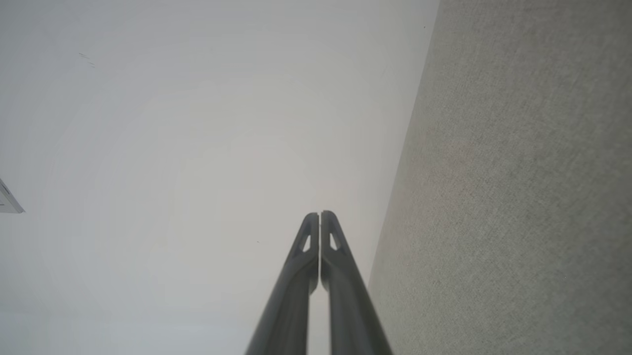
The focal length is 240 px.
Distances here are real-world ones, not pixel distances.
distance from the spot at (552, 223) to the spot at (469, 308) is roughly 112 millimetres
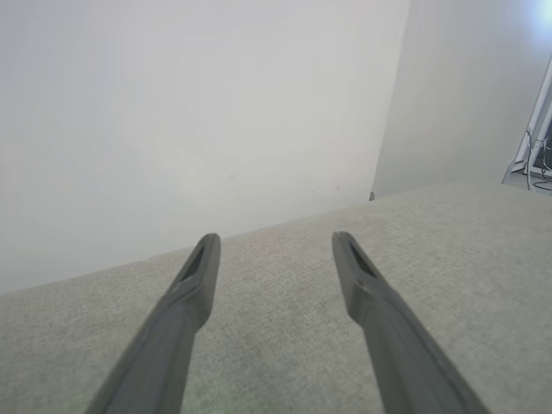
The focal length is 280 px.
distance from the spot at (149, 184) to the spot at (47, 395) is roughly 277 millimetres
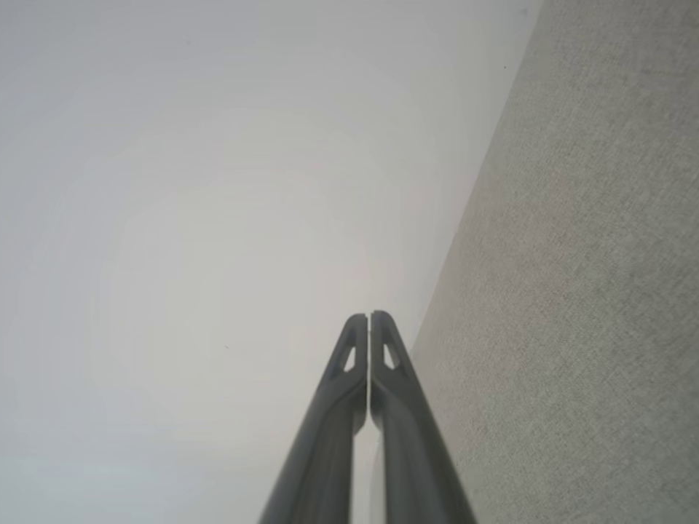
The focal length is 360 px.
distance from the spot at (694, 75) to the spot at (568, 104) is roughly 95 millimetres
